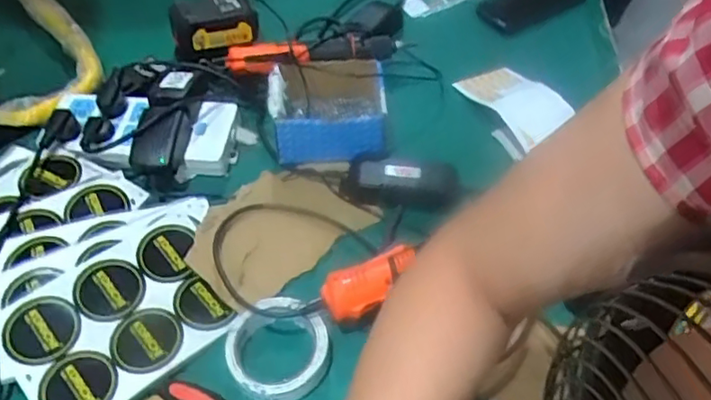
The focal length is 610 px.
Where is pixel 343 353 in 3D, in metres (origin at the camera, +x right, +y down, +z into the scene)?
(-0.012, 0.151, 0.603)

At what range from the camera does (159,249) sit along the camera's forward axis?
2.145 ft

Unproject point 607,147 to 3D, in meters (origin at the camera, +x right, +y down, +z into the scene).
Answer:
(0.117, -0.025, 0.285)

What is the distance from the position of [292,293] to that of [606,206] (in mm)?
402

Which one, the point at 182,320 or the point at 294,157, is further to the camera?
the point at 294,157

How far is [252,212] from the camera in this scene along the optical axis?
66.8cm

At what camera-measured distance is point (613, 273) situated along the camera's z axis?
0.293m

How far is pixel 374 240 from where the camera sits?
67.8 cm

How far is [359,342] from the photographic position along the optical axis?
2.013ft

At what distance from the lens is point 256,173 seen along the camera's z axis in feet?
2.397

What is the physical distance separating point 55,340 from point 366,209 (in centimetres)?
34.2

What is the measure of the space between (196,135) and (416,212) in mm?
274

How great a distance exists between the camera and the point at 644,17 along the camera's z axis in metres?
1.684

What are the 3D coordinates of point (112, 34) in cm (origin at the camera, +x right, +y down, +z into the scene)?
(-36.3, -24.6, 91.3)

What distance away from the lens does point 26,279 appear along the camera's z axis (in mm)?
611

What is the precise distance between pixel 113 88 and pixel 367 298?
423 millimetres

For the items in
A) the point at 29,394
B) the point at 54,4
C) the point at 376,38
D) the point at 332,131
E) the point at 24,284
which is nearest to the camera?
the point at 29,394

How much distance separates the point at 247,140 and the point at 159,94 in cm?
11.4

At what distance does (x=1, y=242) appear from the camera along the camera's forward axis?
633 mm

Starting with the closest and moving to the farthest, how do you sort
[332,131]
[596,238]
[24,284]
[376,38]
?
1. [596,238]
2. [24,284]
3. [332,131]
4. [376,38]

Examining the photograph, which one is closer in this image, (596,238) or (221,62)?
(596,238)

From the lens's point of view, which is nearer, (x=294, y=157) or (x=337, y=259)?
(x=337, y=259)

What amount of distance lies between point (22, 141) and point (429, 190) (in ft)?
1.574
